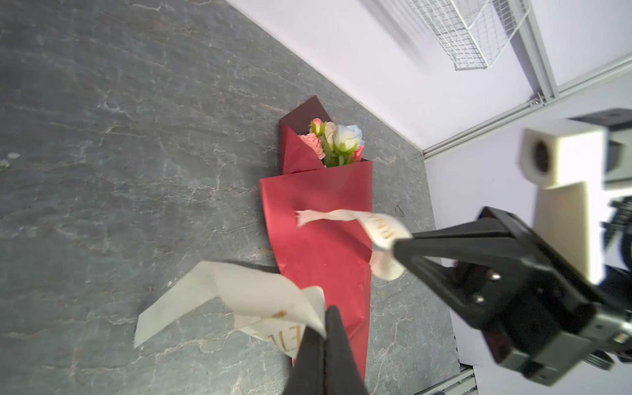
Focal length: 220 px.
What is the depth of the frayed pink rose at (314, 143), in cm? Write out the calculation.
True size ≈ 5.3 cm
Opposite edges: (306, 134), (325, 155)
Size in the image = √((325 − 306)² + (155 − 134)²) = 28 px
Depth = focal length × true size ÷ size in the image = 220 × 5.3 ÷ 28 = 41.6 cm
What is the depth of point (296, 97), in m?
0.514
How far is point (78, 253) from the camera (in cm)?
23.2
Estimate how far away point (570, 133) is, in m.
0.119
